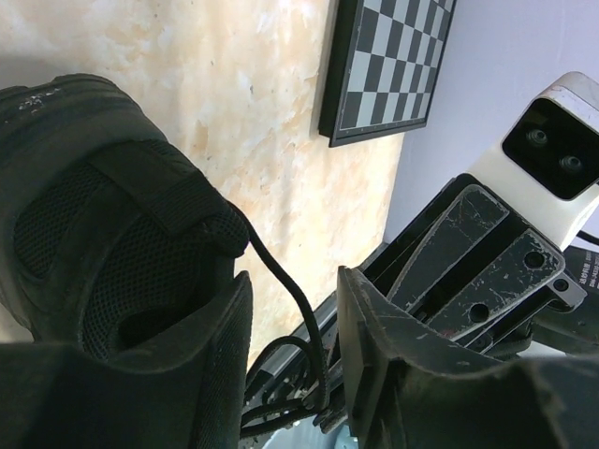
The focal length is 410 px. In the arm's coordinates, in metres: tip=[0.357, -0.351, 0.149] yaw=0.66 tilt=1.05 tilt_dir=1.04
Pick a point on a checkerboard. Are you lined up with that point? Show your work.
Checkerboard: at (401, 27)
Spot straight below the gripper: (85, 193)
Gap right in the picture ≈ 0.362 m
Gap up in the picture ≈ 0.054 m
Picture right, in the arm's axes = (cos(yaw), sin(yaw)) = (cos(0.66), sin(0.66)) = (0.790, 0.613)
Picture up, in the arm's axes = (-sin(yaw), cos(yaw)) = (-0.613, 0.790)
Move = gap right * picture right + gap up * picture up = 0.362 * (0.790, 0.613) + 0.054 * (-0.613, 0.790) = (0.253, 0.265) m
Target = tip + move = (0.357, -0.351) + (0.253, 0.265) = (0.610, -0.086) m
Distance to move = sqrt(0.253^2 + 0.265^2) = 0.366 m
Lined up (within 0.02 m)? 0.366 >= 0.02, so no
